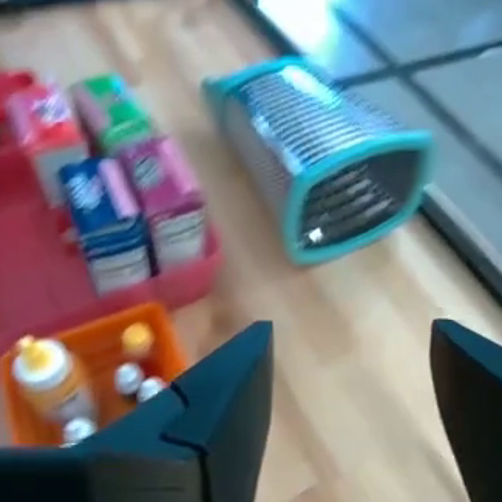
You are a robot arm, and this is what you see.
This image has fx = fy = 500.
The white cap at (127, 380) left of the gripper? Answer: Yes
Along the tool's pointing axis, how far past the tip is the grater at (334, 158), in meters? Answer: Roughly 0.303 meters
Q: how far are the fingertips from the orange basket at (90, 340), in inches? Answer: Roughly 12.2 inches
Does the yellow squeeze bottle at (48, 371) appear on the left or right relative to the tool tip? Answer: Left
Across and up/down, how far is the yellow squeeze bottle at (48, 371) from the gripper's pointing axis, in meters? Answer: Left by 0.168 meters; down by 0.108 meters
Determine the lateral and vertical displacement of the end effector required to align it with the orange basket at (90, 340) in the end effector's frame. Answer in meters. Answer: Left by 0.175 meters; down by 0.126 meters
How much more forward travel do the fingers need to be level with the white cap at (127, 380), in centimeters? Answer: Roughly 20.5 centimeters
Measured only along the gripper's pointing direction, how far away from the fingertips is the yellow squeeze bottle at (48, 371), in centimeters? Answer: Roughly 15.5 centimeters
